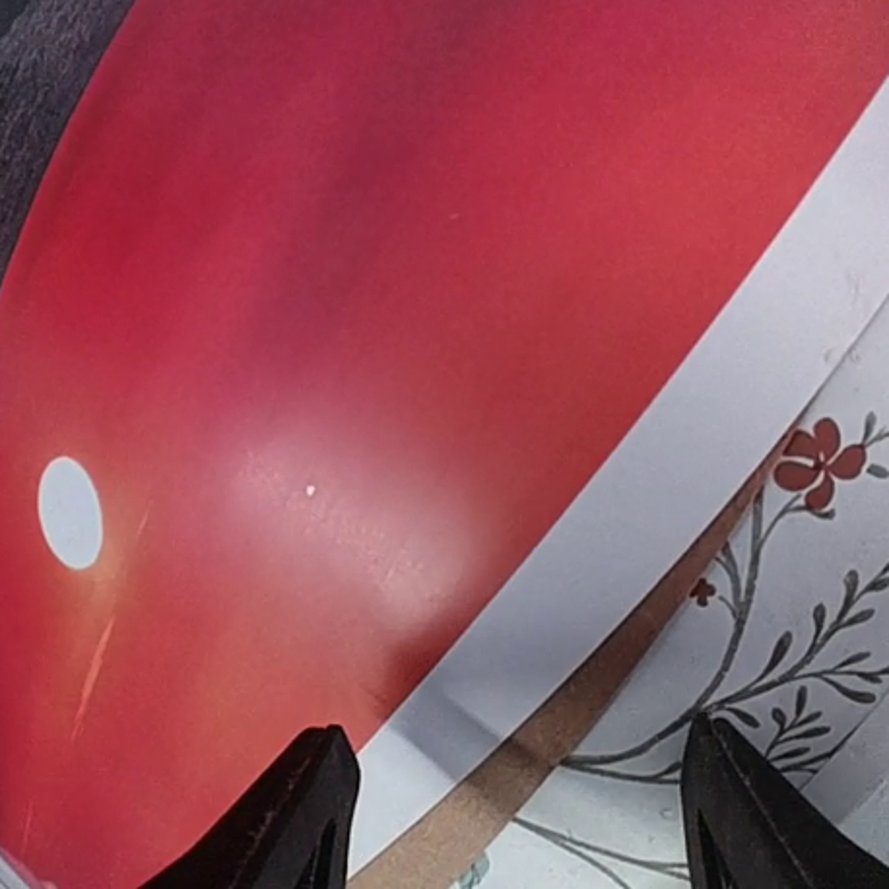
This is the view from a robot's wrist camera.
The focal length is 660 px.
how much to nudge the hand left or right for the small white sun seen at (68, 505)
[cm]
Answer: 9.7 cm to the left
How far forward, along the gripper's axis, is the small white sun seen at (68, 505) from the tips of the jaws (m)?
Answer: approximately 0.041 m
